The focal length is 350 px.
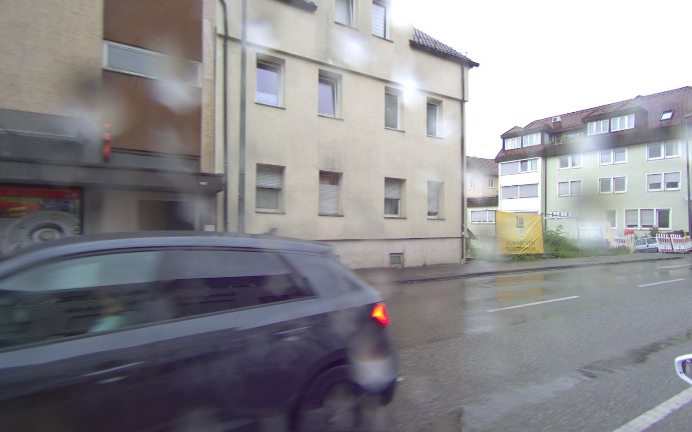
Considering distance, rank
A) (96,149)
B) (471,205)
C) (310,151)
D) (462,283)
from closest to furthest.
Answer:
(96,149) < (310,151) < (462,283) < (471,205)

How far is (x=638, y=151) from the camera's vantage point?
3275 cm

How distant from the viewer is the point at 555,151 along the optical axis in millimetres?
38021

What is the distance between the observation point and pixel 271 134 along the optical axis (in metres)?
9.90

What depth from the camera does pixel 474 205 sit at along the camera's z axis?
46.4m

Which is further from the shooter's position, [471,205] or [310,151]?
[471,205]

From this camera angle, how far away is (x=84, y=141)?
733cm

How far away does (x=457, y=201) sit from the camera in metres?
13.5

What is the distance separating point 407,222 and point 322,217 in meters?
3.28

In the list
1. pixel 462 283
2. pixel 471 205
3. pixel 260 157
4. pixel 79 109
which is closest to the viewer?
pixel 79 109

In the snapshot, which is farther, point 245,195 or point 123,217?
point 245,195

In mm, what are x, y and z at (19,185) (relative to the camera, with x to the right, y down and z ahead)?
(-6745, -653, 7269)

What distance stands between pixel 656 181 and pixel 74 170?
41.2 m

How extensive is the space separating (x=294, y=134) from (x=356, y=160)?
215cm

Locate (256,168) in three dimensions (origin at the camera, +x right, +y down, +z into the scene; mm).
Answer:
(-2594, -1348, 9972)

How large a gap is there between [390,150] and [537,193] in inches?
1321

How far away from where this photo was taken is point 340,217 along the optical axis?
1097 cm

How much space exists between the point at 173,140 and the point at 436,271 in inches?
370

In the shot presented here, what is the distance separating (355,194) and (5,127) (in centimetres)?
808

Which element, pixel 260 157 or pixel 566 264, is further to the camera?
pixel 566 264

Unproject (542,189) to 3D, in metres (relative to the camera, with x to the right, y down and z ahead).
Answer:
(21.64, -3.15, 39.49)

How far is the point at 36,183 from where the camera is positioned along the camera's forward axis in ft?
24.1

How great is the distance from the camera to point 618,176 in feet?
123
